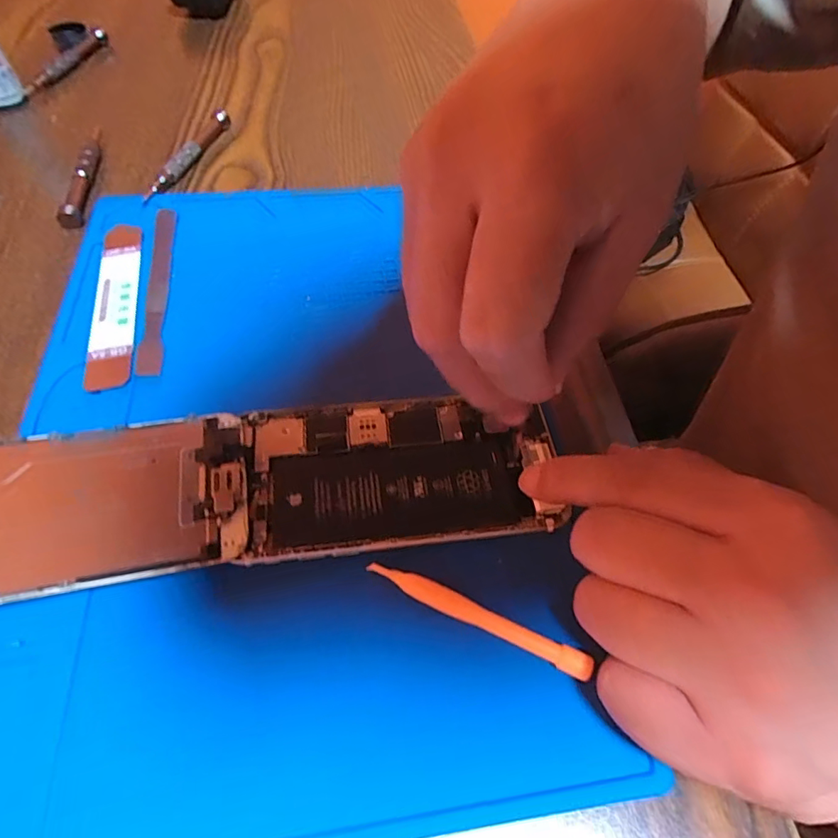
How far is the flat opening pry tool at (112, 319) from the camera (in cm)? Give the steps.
Opposite edges: (123, 225), (106, 390)
True size across the line of sight ≈ 8.5 cm
Apparent size = √((123 - 106)² + (390 - 225)²) = 166 px
Focal length ≈ 510 px
Distance from the camera = focal length · true size / apparent size = 510 · 8.5 / 166 = 26.1 cm
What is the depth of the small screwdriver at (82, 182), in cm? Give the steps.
Opposite edges: (96, 135), (69, 230)
True size across the line of sight ≈ 6.0 cm
Apparent size = √((96 - 69)² + (230 - 135)²) = 99 px
Distance from the camera = focal length · true size / apparent size = 510 · 6.0 / 99 = 30.9 cm
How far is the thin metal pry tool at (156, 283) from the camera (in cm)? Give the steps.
Opposite edges: (168, 209), (147, 376)
True size across the line of sight ≈ 8.8 cm
Apparent size = √((168 - 147)² + (376 - 209)²) = 168 px
Distance from the camera = focal length · true size / apparent size = 510 · 8.8 / 168 = 26.7 cm
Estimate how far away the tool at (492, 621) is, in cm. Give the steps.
Opposite edges: (371, 563), (593, 673)
True size across the line of sight ≈ 8.8 cm
Apparent size = √((593 - 371)² + (673 - 563)²) = 248 px
Distance from the camera = focal length · true size / apparent size = 510 · 8.8 / 248 = 18.1 cm
